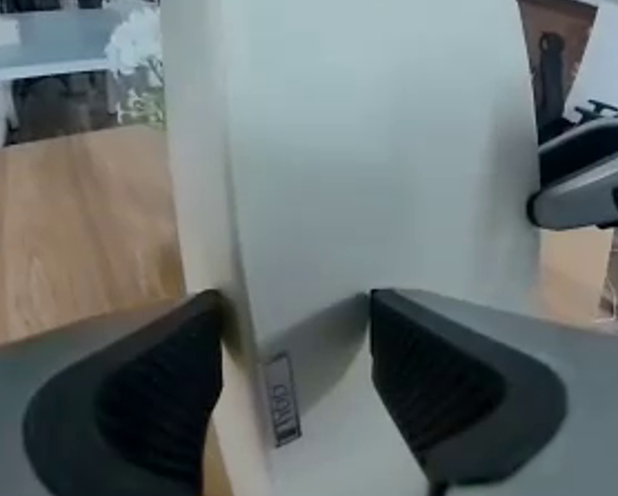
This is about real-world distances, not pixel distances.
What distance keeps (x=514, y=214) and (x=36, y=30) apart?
187.8cm

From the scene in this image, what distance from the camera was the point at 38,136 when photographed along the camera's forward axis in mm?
1651

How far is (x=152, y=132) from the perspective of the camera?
1.966 feet

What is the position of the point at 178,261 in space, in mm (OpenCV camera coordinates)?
(-158, 22, 408)

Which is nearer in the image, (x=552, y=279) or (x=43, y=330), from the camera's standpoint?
(x=43, y=330)

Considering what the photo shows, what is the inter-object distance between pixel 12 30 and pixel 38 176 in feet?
3.319

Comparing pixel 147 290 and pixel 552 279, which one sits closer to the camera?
pixel 147 290

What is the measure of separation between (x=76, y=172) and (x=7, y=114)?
2002 millimetres

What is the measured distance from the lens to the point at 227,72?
82mm

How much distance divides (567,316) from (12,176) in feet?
2.829

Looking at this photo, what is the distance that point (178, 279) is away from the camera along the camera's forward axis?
39.1 centimetres

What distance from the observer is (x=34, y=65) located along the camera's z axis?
801mm

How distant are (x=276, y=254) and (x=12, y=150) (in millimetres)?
660

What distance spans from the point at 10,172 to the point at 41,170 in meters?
0.055

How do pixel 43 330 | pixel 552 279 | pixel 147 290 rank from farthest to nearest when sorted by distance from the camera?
pixel 552 279 > pixel 147 290 > pixel 43 330

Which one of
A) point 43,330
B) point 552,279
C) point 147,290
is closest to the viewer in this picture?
point 43,330

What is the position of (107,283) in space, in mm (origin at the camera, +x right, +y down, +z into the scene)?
(-227, 52, 362)

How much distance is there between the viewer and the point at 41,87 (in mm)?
2098

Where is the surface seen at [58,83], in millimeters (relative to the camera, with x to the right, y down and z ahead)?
(-2145, -1240, 2165)

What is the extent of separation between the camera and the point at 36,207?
1.324 ft

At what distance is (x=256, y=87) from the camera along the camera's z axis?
0.086 m

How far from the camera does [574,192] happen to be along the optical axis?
16.4cm
